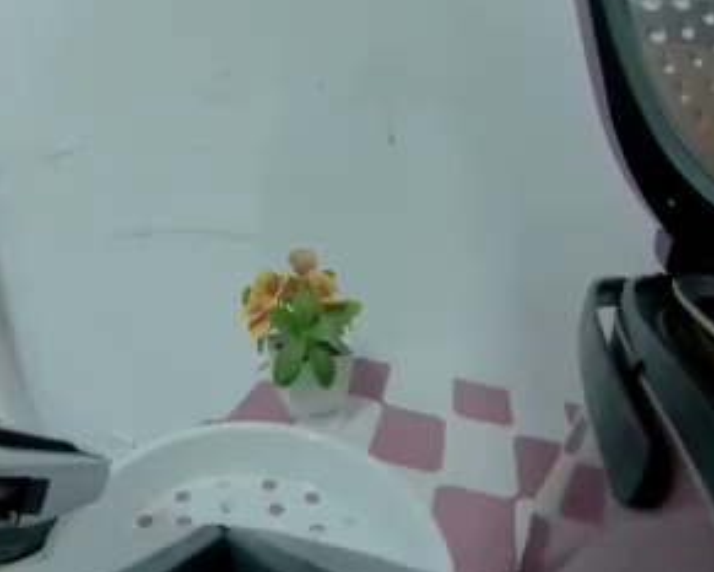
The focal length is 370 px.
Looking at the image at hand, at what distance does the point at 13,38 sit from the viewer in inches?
18.09

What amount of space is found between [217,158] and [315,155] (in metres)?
0.133

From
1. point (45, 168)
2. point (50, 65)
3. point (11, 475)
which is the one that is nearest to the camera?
point (11, 475)

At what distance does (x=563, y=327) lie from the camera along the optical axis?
40.4cm

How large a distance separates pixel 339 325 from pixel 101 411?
72.6cm

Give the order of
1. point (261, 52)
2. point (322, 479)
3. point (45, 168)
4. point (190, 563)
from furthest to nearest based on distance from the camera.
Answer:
1. point (45, 168)
2. point (261, 52)
3. point (322, 479)
4. point (190, 563)

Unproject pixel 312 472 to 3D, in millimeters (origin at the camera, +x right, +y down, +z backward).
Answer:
(-25, 127, -235)

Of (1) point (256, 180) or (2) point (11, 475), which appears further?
(1) point (256, 180)

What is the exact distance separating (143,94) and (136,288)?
0.309 meters

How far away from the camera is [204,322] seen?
526mm

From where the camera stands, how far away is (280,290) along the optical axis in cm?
31.4

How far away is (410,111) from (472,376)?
0.296 m

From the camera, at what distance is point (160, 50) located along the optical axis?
421 mm

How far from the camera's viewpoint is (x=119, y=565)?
58mm

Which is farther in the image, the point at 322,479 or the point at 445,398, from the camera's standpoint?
the point at 445,398

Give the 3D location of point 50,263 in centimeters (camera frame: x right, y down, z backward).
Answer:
(-61.4, -7.0, -59.4)

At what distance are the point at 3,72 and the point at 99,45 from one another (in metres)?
0.318

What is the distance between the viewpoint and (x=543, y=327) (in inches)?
16.13

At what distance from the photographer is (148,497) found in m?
0.206

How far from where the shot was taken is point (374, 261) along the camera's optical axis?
0.440 meters

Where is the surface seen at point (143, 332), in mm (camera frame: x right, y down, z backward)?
(-368, 75, -570)

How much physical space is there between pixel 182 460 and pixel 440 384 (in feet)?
0.986
